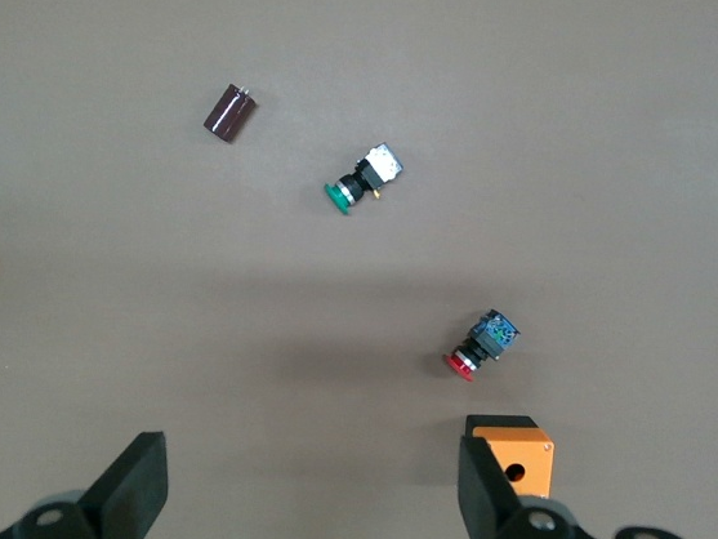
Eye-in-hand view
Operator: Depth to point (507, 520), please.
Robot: 11.4 centimetres.
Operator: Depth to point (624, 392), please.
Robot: 58.3 centimetres.
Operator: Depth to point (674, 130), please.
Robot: 53.7 centimetres.
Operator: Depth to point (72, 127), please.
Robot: 51.5 centimetres.
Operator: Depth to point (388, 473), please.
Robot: 58.9 centimetres.
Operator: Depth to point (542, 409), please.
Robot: 58.3 centimetres.
